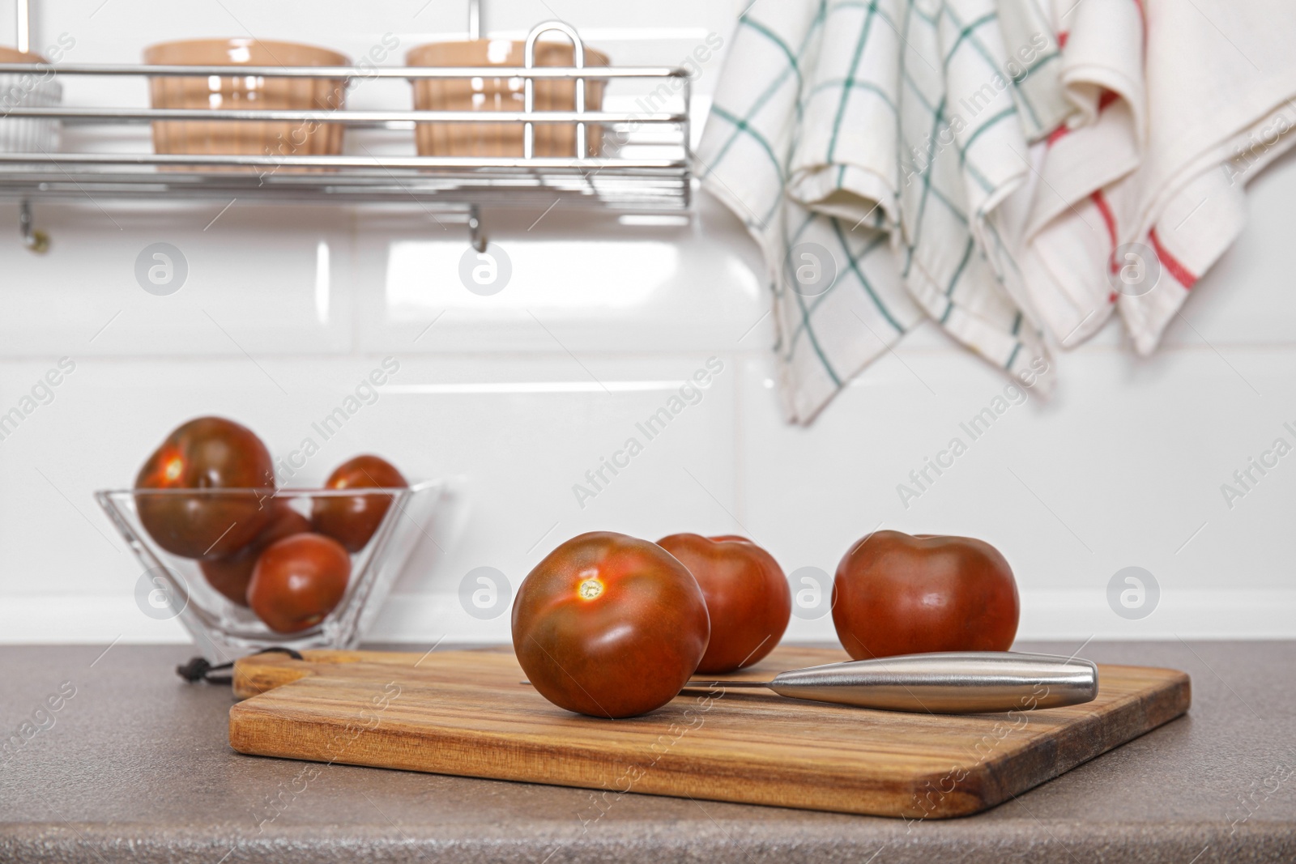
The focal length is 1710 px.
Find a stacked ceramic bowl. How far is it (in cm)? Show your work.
Position in the image: (248, 99)
Endpoints: (152, 91), (341, 104)
Size in the image = √((341 − 152)² + (104 − 91)²) = 189 px
True size ≈ 9.3 cm
Depth = focal length × true size / size in the image = 1710 × 9.3 / 189 = 84.1 cm
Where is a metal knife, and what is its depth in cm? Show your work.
Position in the image: (937, 683)
Endpoints: (684, 687), (1097, 679)
Size in the image = √((1097 − 684)² + (687 − 679)²) = 413 px
True size ≈ 14.8 cm
Depth = focal length × true size / size in the image = 1710 × 14.8 / 413 = 61.3 cm
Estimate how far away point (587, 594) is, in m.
0.615
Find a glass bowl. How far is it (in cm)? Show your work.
Position in the image: (240, 621)
Endpoints: (136, 585), (408, 556)
Size in the image = √((408 − 136)² + (585 − 556)²) = 274 px
True size ≈ 13.1 cm
Depth = focal length × true size / size in the image = 1710 × 13.1 / 274 = 81.8 cm
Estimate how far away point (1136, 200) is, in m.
0.898
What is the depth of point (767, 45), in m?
0.890
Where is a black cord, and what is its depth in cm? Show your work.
Position in the image: (206, 667)
Endpoints: (176, 674), (298, 652)
Size in the image = √((298 − 176)² + (674 − 652)²) = 124 px
True size ≈ 5.6 cm
Depth = focal length × true size / size in the image = 1710 × 5.6 / 124 = 77.2 cm
